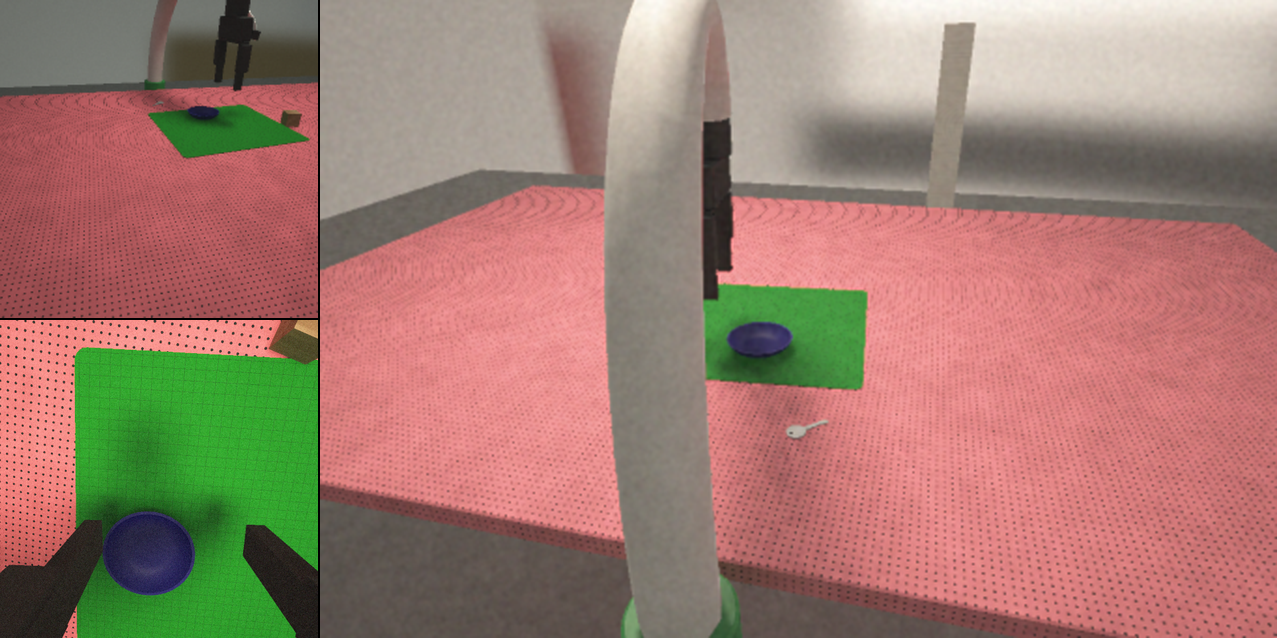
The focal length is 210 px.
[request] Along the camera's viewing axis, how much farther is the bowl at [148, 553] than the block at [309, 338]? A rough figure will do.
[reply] 71 mm
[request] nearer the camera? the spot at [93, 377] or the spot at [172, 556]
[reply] the spot at [93, 377]
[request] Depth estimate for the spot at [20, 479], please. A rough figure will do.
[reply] 223 mm
